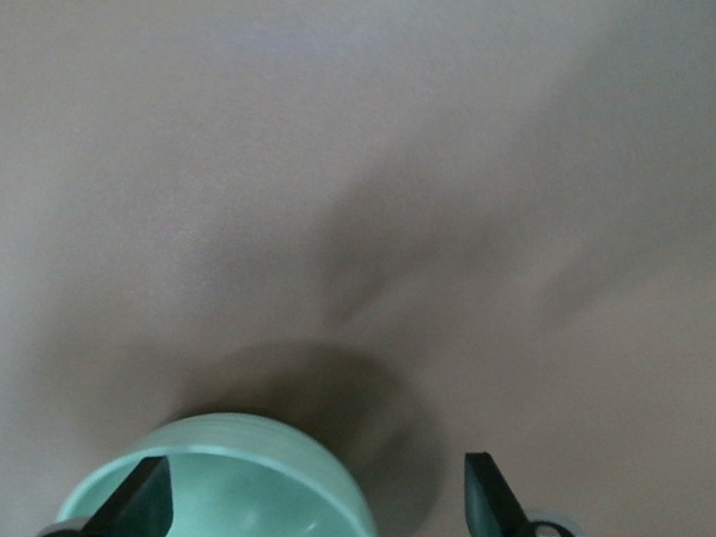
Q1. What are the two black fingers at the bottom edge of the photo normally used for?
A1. They are normally used for gripping and holding objects.

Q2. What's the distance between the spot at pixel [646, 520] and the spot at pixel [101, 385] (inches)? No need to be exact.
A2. Approx. 11 inches

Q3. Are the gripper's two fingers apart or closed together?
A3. Apart

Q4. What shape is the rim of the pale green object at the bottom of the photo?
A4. Its visible rim is curved and looks round.

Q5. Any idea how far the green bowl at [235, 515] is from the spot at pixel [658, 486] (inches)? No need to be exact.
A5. Approx. 8 inches

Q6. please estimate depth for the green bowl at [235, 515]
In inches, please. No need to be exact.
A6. Approx. 9 inches

